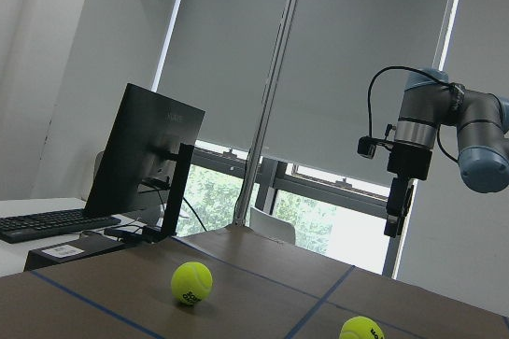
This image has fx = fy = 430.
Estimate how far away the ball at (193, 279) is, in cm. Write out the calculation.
Actual size: about 6.7 cm
Endpoints: (176, 297), (206, 267)
Size in the image = sqrt((206 - 176)^2 + (297 - 267)^2) = 42 px
Depth = focal length * actual size / size in the image = 430 * 6.7 / 42 = 68.6 cm
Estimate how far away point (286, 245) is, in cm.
131.1
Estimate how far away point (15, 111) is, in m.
2.252
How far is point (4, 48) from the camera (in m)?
2.288
